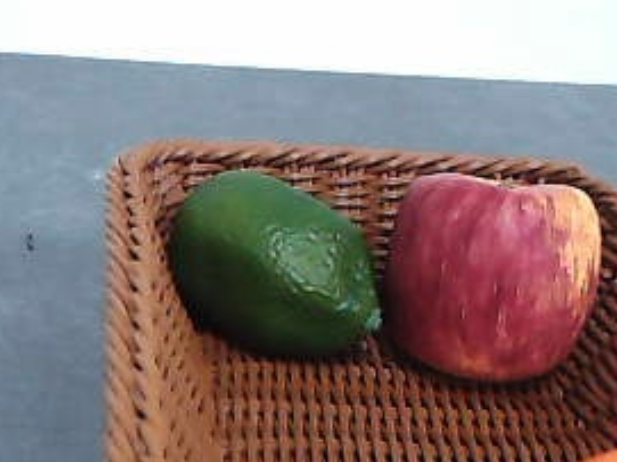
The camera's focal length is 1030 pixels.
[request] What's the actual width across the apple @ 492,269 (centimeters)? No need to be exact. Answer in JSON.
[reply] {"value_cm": 7}
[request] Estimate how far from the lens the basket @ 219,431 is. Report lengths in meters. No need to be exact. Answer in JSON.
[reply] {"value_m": 0.33}
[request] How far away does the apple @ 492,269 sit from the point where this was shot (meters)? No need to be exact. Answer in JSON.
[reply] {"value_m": 0.33}
